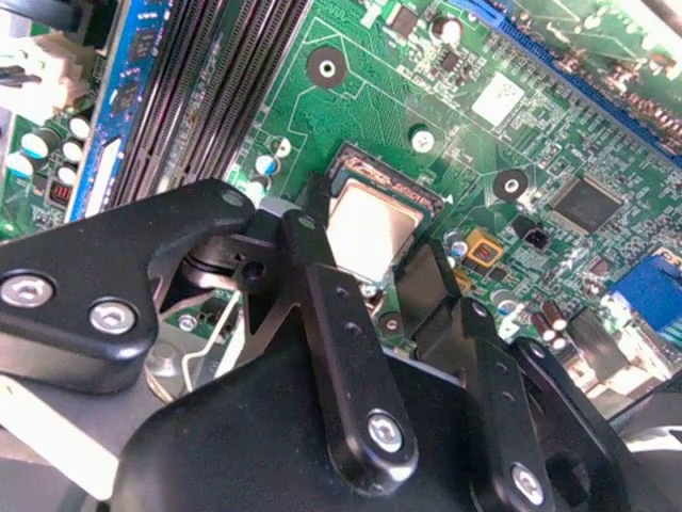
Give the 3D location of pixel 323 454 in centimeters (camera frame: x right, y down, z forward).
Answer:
(-0.2, 3.1, 6.4)

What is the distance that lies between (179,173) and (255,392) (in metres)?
0.098

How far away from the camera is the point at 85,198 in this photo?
12.2cm

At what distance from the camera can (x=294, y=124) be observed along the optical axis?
0.137 m

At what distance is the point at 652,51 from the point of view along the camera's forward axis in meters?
0.065

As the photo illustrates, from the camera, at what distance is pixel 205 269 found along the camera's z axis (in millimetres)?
107

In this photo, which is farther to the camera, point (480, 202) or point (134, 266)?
point (480, 202)

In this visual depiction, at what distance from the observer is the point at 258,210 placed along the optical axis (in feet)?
0.384

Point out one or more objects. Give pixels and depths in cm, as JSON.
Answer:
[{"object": "cpu", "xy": [370, 228], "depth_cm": 14.9}]

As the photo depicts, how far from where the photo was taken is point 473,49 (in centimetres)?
12.5

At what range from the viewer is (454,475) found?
0.072 meters

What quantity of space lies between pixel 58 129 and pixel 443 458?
15.0 centimetres

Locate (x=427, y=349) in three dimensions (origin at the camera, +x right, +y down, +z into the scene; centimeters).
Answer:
(2.6, 2.9, 12.5)

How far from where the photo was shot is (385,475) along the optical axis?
0.060m

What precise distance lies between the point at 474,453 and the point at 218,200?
79 mm

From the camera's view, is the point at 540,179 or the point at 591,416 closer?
the point at 591,416

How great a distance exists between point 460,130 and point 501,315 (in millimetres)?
83

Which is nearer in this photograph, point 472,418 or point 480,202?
point 472,418
